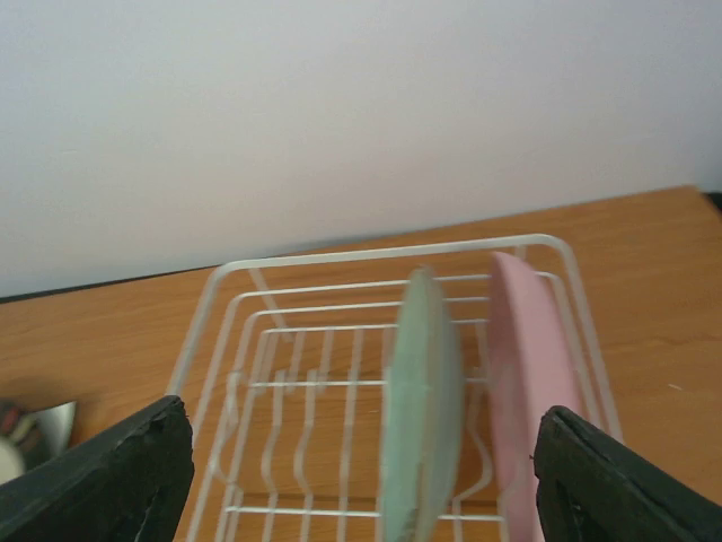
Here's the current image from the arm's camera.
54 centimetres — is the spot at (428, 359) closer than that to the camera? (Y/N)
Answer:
Y
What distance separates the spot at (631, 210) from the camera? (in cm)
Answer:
approximately 50.6 centimetres
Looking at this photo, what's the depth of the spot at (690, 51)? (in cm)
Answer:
approximately 39.7 centimetres
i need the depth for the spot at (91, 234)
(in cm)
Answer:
approximately 56.3 centimetres
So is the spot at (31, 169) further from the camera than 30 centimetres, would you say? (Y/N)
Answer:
Y
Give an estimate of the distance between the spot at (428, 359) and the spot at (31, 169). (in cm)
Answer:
approximately 50.2 centimetres
